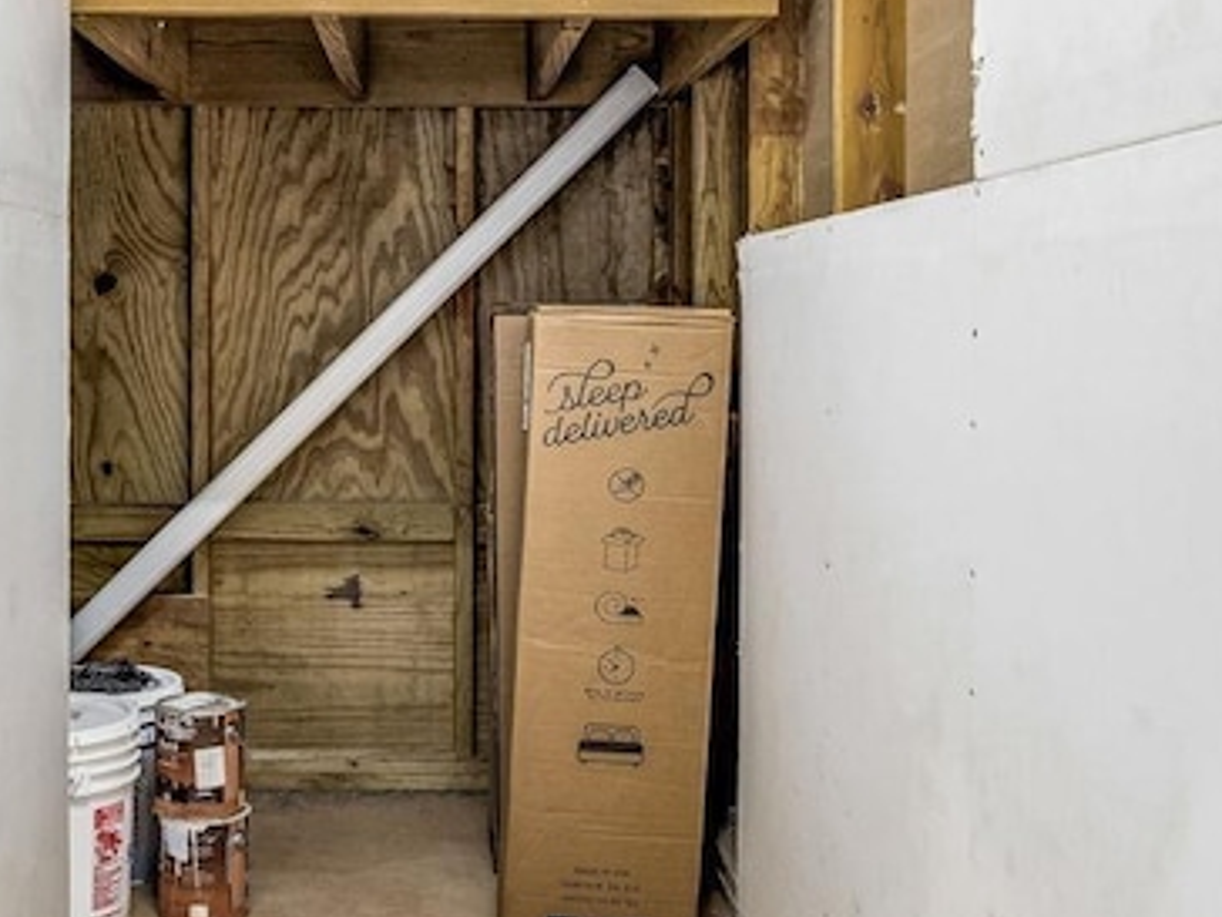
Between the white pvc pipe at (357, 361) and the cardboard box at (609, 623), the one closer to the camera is the cardboard box.
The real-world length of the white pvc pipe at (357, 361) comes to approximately 1.53 m.
